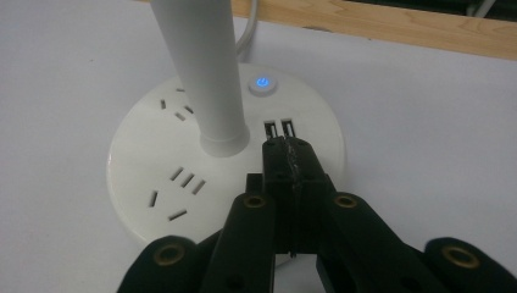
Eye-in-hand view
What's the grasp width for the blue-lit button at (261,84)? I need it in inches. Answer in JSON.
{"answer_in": 0.6}
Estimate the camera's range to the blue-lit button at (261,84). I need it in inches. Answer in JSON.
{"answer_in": 5.8}
